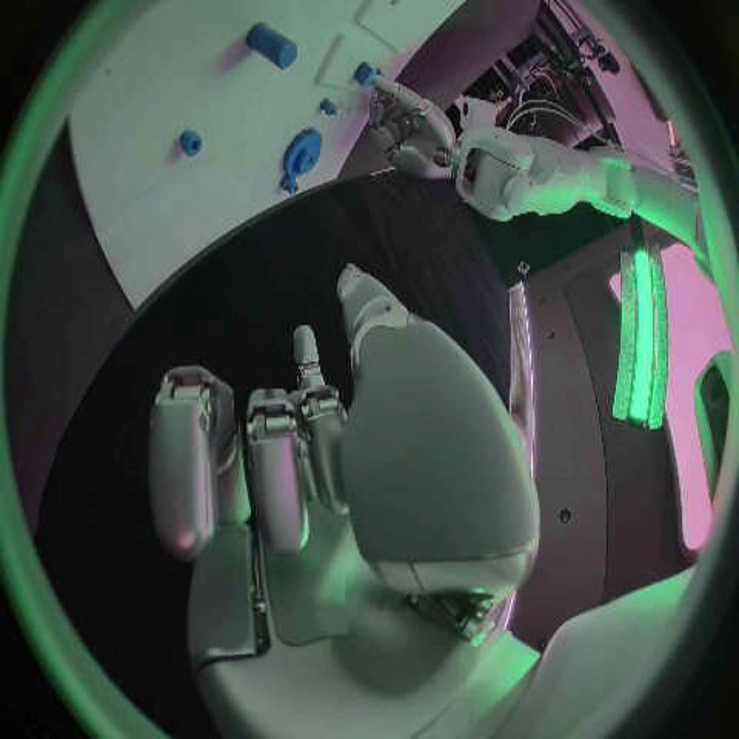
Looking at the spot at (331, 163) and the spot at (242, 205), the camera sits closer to the spot at (242, 205).
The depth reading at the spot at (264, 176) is 192 mm.
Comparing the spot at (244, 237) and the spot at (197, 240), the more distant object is the spot at (244, 237).
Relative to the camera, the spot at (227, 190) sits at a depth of 160 mm.
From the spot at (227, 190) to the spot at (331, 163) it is 212 mm.
